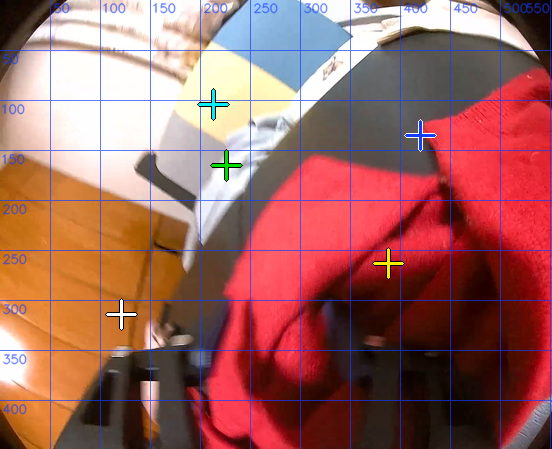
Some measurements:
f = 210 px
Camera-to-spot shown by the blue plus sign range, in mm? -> 136 mm
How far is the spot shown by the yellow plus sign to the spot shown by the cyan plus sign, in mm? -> 938 mm
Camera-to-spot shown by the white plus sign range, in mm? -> 917 mm
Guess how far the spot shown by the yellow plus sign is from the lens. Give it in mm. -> 91 mm
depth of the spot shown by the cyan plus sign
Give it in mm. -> 741 mm
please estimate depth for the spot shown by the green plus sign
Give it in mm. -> 776 mm
